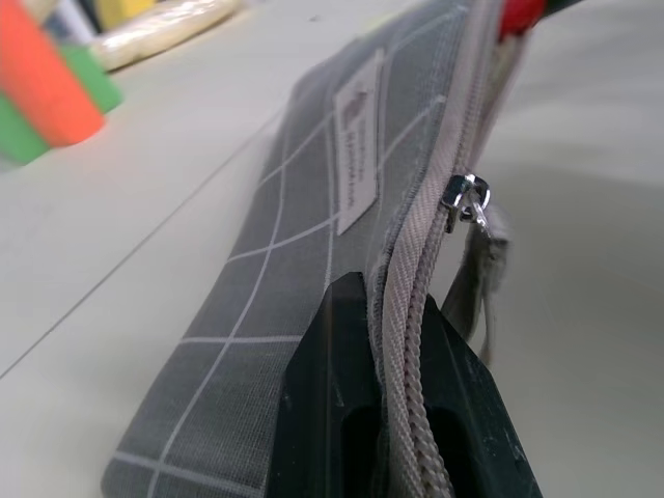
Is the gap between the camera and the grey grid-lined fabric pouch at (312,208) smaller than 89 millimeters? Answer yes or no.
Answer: no
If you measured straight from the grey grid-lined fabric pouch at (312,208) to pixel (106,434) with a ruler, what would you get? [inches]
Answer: 3.9 inches
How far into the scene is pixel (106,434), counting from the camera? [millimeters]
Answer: 129 millimeters
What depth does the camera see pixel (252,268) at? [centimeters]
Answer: 15.8 centimeters
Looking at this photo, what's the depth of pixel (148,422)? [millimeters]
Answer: 123 millimeters
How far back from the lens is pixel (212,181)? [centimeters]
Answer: 23.5 centimeters
